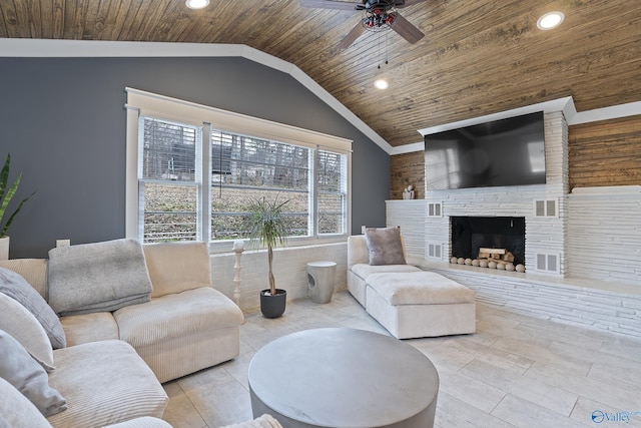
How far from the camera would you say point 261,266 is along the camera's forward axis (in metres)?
3.87

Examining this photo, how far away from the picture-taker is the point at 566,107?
3.71 meters

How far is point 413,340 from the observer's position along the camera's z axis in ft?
9.72

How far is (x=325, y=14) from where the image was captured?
3143 millimetres

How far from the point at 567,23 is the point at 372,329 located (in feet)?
11.5

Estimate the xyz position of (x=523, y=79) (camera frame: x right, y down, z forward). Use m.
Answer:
(2.38, -1.58, 3.57)

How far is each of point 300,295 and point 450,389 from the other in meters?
2.43

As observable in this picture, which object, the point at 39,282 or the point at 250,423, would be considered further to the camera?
the point at 39,282

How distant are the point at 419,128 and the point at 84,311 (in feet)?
15.9

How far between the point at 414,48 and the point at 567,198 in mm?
2724

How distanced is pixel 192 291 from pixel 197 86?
2298 millimetres

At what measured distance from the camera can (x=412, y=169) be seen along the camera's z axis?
5.54 metres

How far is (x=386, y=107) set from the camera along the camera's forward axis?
4.74 meters

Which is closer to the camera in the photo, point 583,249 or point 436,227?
point 583,249

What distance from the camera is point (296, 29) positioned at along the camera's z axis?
3455 millimetres

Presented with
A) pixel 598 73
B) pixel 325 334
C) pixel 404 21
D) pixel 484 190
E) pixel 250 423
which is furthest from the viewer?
pixel 484 190

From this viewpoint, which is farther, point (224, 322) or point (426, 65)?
point (426, 65)

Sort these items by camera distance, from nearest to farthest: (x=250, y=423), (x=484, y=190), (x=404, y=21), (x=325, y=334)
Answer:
(x=250, y=423) → (x=325, y=334) → (x=404, y=21) → (x=484, y=190)

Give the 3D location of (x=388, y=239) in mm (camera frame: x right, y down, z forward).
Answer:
(942, 349, 4227)

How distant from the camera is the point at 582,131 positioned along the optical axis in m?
3.90

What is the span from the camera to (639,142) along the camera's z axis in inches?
138

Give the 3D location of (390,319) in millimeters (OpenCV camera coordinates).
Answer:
(704, 1063, 3066)

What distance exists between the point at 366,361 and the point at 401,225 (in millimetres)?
4173
